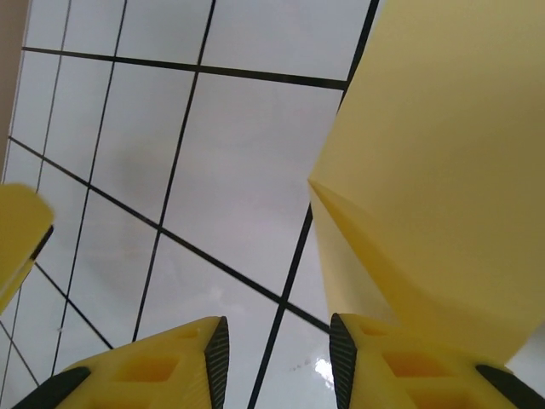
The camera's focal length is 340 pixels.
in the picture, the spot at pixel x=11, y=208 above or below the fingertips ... above
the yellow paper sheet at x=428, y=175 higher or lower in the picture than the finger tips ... higher
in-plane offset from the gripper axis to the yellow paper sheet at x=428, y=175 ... 2.1 inches right / 1.1 inches up
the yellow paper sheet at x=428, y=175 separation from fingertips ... 3.0 inches
